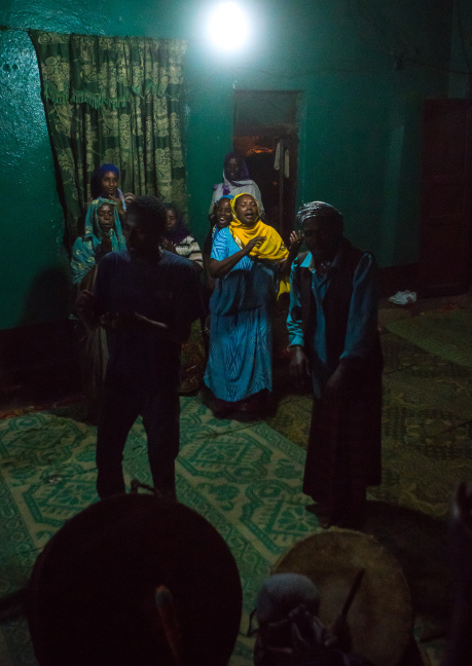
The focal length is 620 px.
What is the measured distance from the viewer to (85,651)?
2.08 metres

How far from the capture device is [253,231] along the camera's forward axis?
18.7ft

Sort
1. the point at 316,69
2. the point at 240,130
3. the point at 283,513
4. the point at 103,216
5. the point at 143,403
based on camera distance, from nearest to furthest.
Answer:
1. the point at 143,403
2. the point at 283,513
3. the point at 103,216
4. the point at 316,69
5. the point at 240,130

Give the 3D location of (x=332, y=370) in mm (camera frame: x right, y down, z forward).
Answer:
(605, 235, 3847)

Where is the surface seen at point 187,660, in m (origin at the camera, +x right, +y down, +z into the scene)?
(-0.18, 1.20, 2.25)

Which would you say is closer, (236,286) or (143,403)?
(143,403)

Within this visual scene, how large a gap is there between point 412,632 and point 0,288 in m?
4.88

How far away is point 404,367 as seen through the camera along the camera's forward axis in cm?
681

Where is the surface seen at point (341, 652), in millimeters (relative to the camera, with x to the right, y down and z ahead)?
(327, 987, 1889)

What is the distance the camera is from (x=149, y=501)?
2.30 metres

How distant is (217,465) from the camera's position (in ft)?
15.9

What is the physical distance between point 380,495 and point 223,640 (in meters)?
2.30

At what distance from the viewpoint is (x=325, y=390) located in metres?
3.73

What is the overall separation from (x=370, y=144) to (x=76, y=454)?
5879mm

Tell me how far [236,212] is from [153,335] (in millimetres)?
2556

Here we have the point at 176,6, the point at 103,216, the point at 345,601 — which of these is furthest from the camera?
the point at 176,6

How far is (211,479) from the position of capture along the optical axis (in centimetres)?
463

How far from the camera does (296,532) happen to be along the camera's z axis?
3969 mm

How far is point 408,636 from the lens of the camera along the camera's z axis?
2.69m

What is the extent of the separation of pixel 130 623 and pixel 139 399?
1.48 metres

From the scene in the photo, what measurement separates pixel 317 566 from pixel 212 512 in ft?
4.64

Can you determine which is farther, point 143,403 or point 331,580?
point 143,403

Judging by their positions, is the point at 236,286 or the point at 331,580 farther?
the point at 236,286
